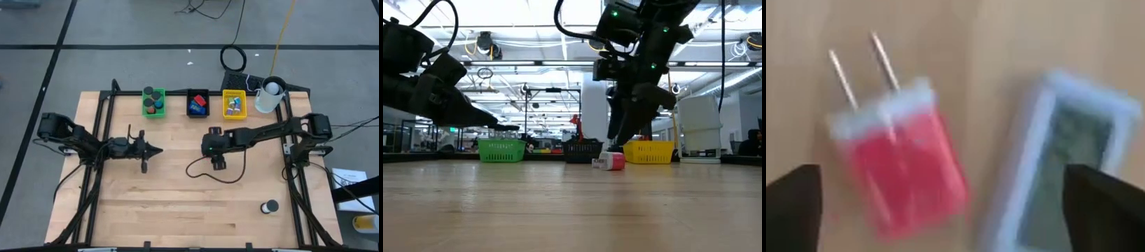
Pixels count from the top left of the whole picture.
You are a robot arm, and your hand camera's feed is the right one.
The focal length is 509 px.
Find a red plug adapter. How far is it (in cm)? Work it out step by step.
Pixel: (903, 162)
Opposite edges: (838, 154), (940, 118)
Size in the image = √((940 - 838)² + (154 - 118)²) = 108 px
True size ≈ 2.7 cm
Distance from the camera = focal length × true size / size in the image = 509 × 2.7 / 108 = 12.7 cm
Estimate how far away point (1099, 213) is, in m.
0.091
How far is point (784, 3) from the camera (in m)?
0.150
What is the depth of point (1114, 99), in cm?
15.8
